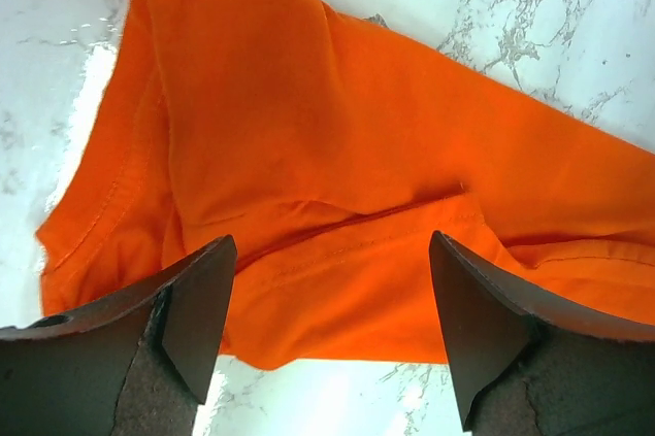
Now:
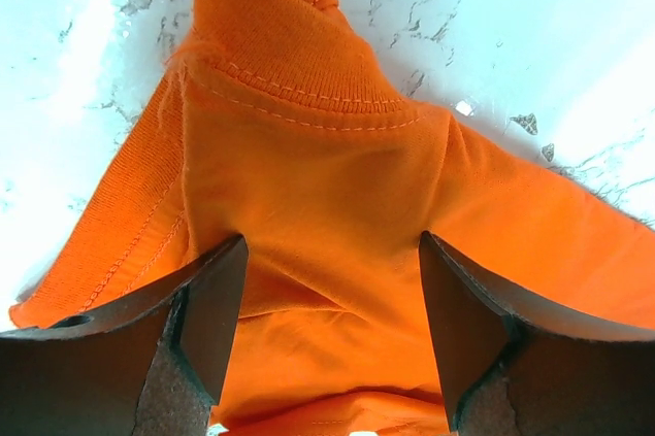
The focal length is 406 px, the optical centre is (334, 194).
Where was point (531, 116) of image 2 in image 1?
[378, 16]
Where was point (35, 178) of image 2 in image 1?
[26, 109]
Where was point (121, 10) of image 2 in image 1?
out of view
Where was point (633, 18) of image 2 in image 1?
out of view
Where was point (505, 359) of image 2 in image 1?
on the gripper
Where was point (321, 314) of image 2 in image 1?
[272, 212]
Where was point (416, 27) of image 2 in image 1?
out of view
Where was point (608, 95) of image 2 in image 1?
out of view
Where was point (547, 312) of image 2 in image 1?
on the gripper
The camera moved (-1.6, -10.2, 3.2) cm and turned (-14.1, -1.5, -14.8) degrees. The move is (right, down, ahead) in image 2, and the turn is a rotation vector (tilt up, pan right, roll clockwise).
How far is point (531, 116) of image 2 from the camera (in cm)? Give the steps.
Match in image 1: (378, 16)
Lens distortion: small
With the camera's turn undone = (378, 16) rotated by (14.1, 1.5, 14.8) degrees = (462, -98)
Disparity in y = -98 − 116 = -214 px
Pixels from centre = -98 − 194 = -292 px
Depth = (focal length × move down − pixels from centre × move ahead) / disparity = (406 × (-10.2) − (-292) × 3.2) / (-214) = (-4141.2 − (-934.4)) / (-214) = -3206.8 / (-214) = 15.0 cm
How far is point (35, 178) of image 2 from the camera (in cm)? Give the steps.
Match in image 1: (26, 109)
Lens distortion: small
With the camera's turn undone = (26, 109) rotated by (14.1, 1.5, 14.8) degrees = (57, -85)
Disparity in y = -85 − 178 = -263 px
Pixels from centre = -85 − 194 = -279 px
Depth = (focal length × move down − pixels from centre × move ahead) / disparity = (406 × (-10.2) − (-279) × 3.2) / (-263) = (-4141.2 − (-892.8)) / (-263) = -3248.4 / (-263) = 12.4 cm
